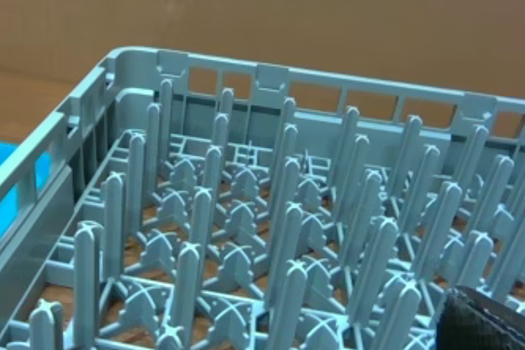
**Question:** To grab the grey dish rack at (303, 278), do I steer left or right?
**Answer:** right

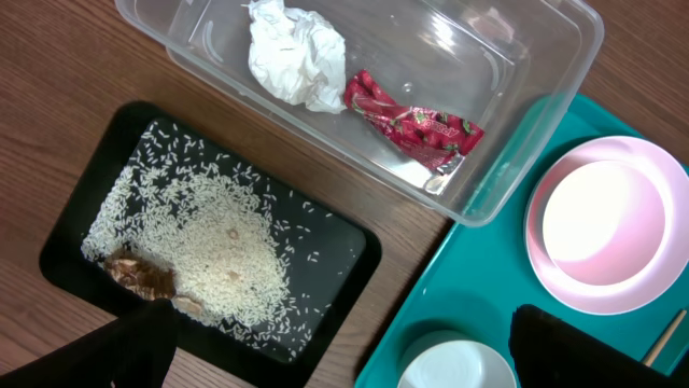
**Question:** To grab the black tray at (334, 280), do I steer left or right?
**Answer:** left

